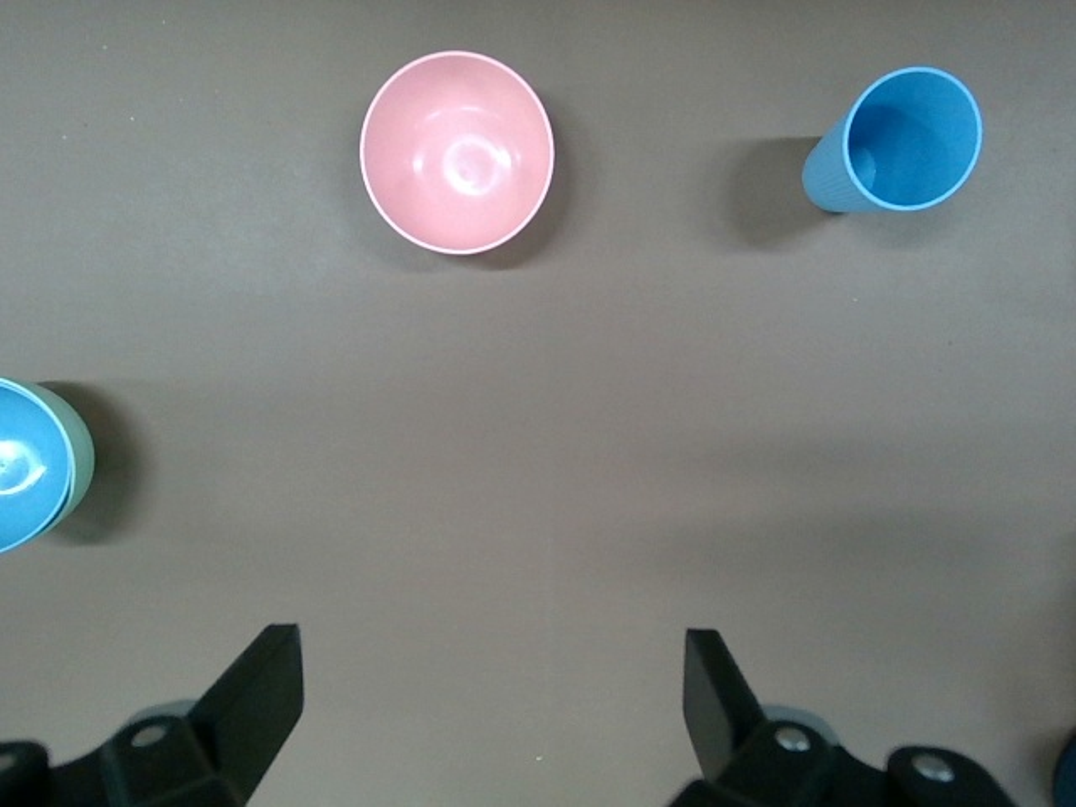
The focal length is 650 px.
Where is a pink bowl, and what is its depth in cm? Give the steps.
Location: (458, 133)
Endpoints: (456, 51), (456, 253)
Size in the image = 253 - 51 = 202 px
True size ≈ 13.6 cm
Depth = focal length · true size / size in the image = 650 · 13.6 / 202 = 43.8 cm
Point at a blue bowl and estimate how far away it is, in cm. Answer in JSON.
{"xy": [36, 446], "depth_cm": 53.4}
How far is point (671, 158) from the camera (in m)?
0.497
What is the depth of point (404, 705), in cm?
57.0
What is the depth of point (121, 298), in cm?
52.6
